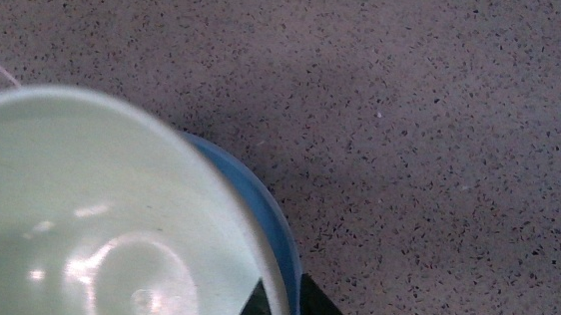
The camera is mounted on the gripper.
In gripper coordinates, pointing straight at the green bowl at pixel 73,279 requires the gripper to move down.
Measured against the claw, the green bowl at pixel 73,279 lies left.
